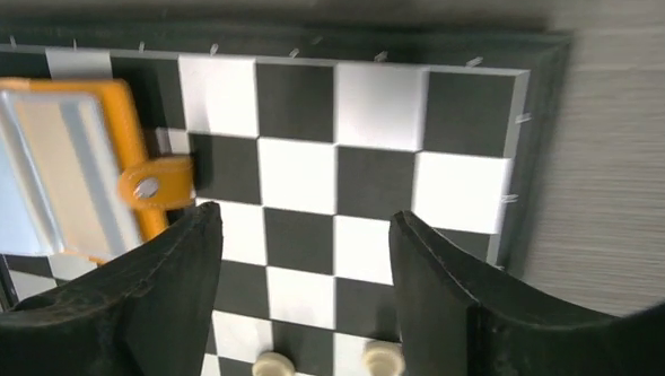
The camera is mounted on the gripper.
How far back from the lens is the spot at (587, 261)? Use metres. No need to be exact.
0.23 m.
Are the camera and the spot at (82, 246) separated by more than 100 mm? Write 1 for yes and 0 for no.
1
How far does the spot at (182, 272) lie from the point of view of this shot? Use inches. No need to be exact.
4 in.
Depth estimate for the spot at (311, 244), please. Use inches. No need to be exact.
9 in.
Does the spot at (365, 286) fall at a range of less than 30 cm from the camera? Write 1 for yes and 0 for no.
1
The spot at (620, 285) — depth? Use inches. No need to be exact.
9 in.
